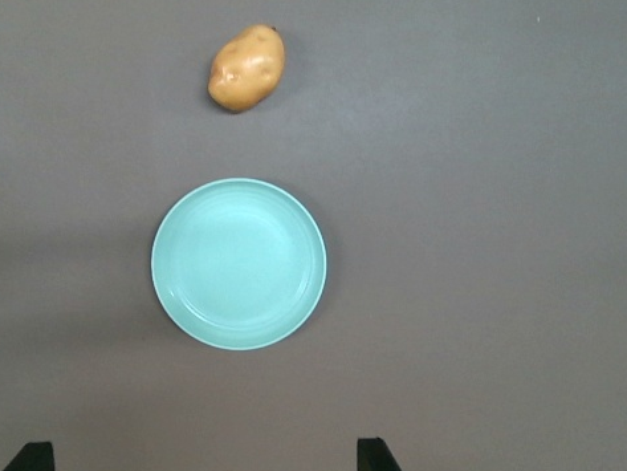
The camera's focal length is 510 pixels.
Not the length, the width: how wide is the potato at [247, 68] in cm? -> approx. 9cm
